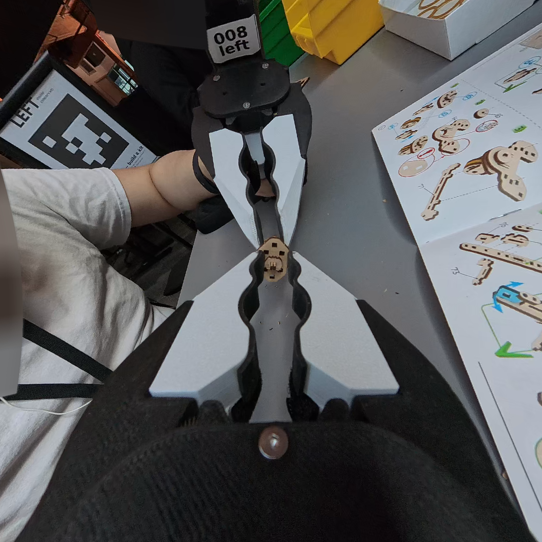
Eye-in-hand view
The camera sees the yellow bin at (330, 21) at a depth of 33 cm.
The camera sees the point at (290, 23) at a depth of 46 cm.
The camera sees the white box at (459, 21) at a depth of 19 cm.
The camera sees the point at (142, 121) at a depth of 114 cm.
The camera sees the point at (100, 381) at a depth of 31 cm.
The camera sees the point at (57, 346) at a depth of 28 cm.
